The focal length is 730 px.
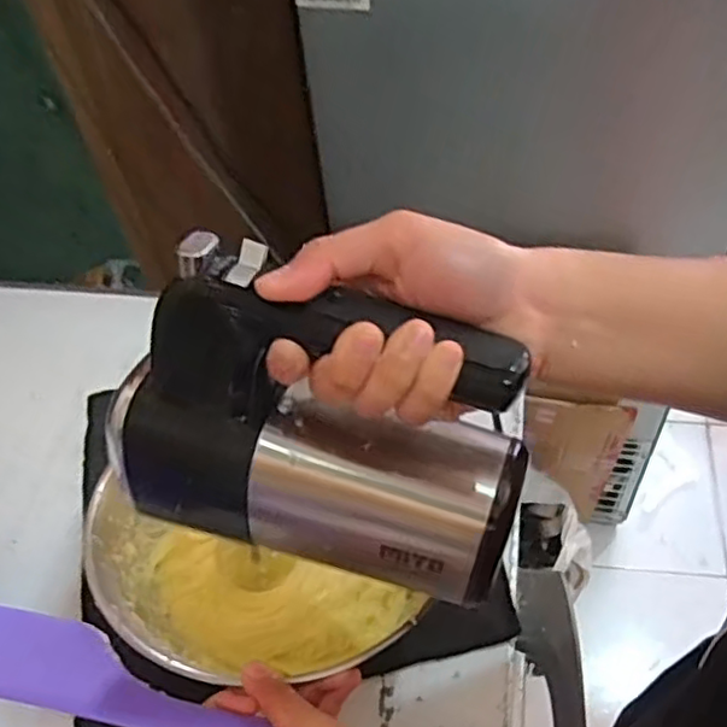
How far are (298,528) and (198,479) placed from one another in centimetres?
5.3

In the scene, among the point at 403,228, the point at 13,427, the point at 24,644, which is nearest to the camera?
the point at 403,228

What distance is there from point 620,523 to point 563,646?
97.6 centimetres

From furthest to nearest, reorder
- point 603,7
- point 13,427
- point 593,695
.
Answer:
1. point 593,695
2. point 603,7
3. point 13,427

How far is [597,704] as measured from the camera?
1.261 metres

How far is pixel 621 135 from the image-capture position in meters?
1.021

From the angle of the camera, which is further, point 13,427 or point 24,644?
point 13,427

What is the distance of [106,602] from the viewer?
1.322 ft

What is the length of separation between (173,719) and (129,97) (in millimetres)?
1158

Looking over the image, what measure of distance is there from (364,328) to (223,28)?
1025 millimetres

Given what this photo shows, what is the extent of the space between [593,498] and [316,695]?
3.631 ft

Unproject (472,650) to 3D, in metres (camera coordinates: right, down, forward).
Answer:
(0.075, 0.195, 0.456)

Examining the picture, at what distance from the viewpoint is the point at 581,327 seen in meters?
0.315

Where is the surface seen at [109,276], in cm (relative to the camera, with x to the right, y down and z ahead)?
(-43.9, -12.9, 142.9)

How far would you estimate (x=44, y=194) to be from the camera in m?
1.410

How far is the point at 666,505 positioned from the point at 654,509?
0.024 metres

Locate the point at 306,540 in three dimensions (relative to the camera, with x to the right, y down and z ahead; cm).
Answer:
(-2.6, 9.0, 35.3)

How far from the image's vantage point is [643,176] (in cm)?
105.3

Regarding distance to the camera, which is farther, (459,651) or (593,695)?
(593,695)

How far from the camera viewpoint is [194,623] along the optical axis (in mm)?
449

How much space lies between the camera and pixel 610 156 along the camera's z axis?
1.039 meters

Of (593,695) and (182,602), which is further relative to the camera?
(593,695)

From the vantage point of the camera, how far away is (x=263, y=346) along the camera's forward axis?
31.5 cm
